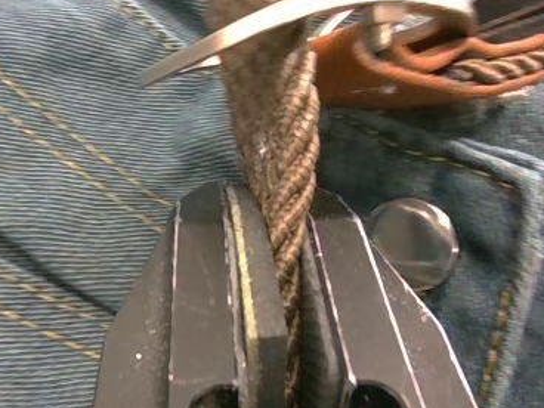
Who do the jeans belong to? The photo can't tell me who owns them.
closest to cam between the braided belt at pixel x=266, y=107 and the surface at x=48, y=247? braided belt at pixel x=266, y=107
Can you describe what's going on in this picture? A dark two-fingered gripper is pinching a brown braided strap that passes by a metal buckle, with blue denim and a round metal button behind it.
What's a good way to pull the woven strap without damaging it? Grip it firmly and pull gently.
